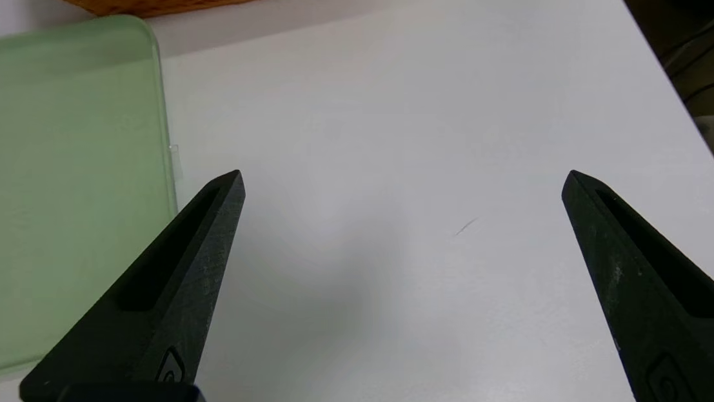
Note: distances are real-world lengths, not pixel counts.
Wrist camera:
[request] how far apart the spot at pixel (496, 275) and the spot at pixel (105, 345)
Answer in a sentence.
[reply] My estimate is 261 millimeters.
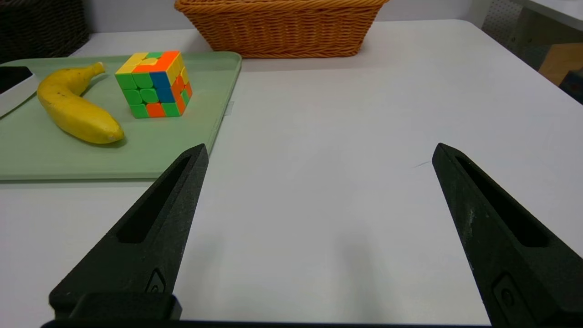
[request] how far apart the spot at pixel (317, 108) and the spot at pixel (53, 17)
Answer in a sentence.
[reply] My estimate is 465 millimeters.
